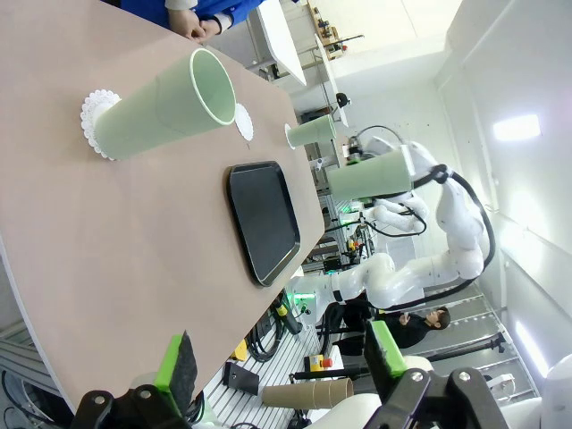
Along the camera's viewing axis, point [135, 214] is 0.38 m out.
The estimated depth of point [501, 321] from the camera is 3.69 m.
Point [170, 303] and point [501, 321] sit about 4.79 m from each other.
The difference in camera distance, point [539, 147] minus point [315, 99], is -1.85 m.
